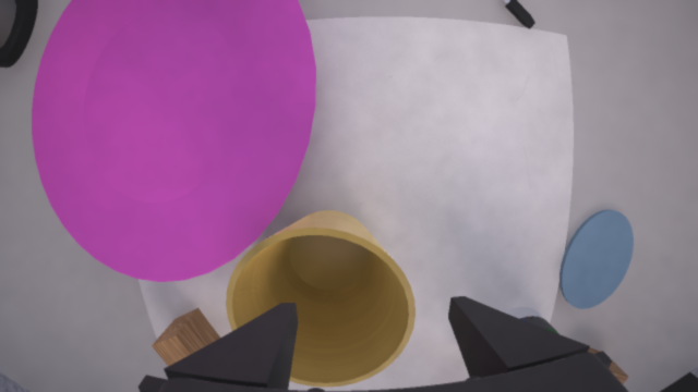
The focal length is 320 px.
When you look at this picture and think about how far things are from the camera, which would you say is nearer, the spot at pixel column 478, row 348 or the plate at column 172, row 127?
spot at pixel column 478, row 348

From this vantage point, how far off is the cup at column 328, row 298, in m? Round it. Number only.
0.20

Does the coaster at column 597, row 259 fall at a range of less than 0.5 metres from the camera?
Yes

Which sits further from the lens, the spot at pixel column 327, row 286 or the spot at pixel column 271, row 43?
spot at pixel column 327, row 286

